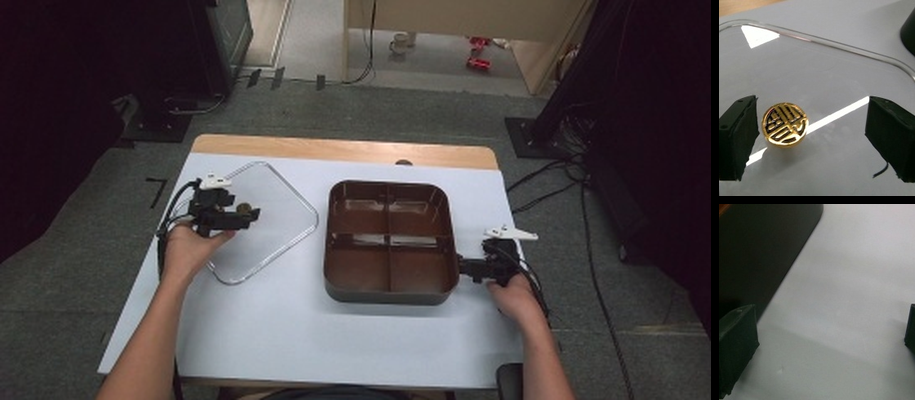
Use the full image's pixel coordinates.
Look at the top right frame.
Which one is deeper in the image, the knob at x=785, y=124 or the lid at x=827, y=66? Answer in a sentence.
Out of the lid at x=827, y=66 and the knob at x=785, y=124, the one further from the camera is the lid.
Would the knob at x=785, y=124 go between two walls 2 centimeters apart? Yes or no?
No
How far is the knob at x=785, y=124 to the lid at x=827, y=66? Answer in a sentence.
The distance from the knob at x=785, y=124 to the lid at x=827, y=66 is 3.7 inches.
